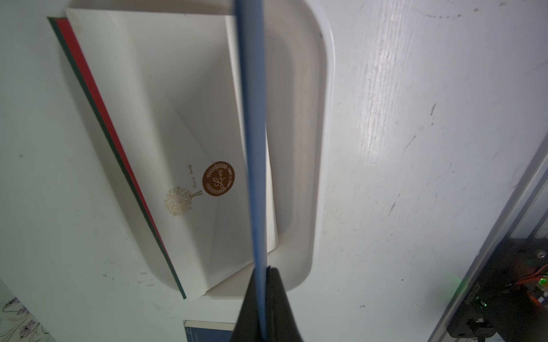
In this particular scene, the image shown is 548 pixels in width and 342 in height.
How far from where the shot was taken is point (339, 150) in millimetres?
198

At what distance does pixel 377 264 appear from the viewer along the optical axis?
267mm

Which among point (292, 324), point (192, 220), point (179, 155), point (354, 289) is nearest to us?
point (292, 324)

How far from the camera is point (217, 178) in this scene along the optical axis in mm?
157

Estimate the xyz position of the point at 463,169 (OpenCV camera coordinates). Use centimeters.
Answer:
(20.6, 0.1, 20.5)

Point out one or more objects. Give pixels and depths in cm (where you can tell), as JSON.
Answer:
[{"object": "blue strip", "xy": [255, 148]}, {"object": "cream envelope", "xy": [183, 118], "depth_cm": 13.3}]

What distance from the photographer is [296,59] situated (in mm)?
161

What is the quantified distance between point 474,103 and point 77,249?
0.50 m

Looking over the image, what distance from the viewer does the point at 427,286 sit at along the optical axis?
285mm

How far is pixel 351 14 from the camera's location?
150mm

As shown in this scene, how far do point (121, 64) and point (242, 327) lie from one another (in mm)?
137

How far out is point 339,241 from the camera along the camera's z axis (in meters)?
0.25

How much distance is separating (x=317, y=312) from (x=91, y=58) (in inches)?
15.33

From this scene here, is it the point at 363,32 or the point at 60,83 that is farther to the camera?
the point at 60,83

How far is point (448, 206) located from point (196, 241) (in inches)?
11.04

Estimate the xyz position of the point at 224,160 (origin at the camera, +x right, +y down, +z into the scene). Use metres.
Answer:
(-0.037, -0.006, 0.155)

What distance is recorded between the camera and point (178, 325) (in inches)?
13.39

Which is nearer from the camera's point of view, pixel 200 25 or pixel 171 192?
pixel 200 25
